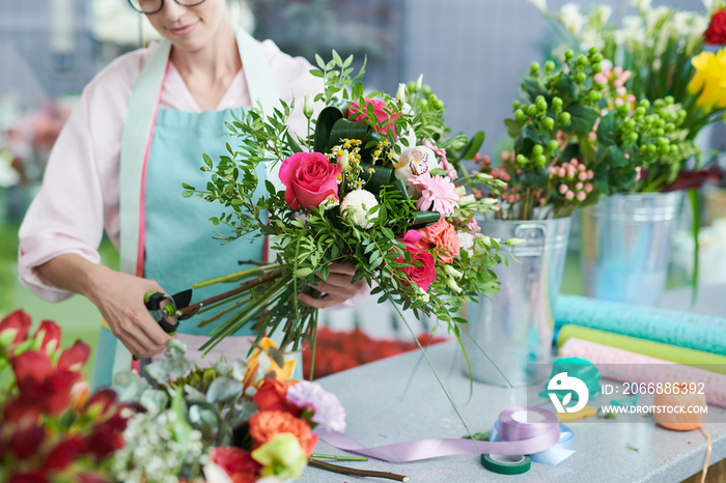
Prompt: Does the green ribbon spool @ (506, 463) sit beyond the 73 centimeters mark from the camera?
A: Yes B: No
Response: A: Yes

Prompt: Does the surface at (647, 255) sit beyond the 100 centimeters mark from the camera?
A: Yes B: No
Response: A: Yes

Prompt: Does the pruning shears sit beyond the 200 centimeters mark from the camera?
A: Yes B: No
Response: B: No

Prompt: Does the metal vase @ (518, 304) sit beyond the 100 centimeters mark from the camera?
A: No B: Yes
Response: B: Yes

Prompt: Does the teal apron sit beyond the 80 centimeters mark from the camera?
A: Yes B: No
Response: A: Yes

Prompt: Does the surface at (637, 149) sit beyond the 200 centimeters mark from the camera?
A: Yes B: No
Response: B: No

Prompt: Camera-to-surface at (595, 280) range?
A: 46 centimeters B: 173 centimeters C: 71 centimeters D: 111 centimeters
Response: B: 173 centimeters

Prompt: Estimate depth: the surface at (672, 31).
A: 113 centimeters B: 175 centimeters
Response: B: 175 centimeters

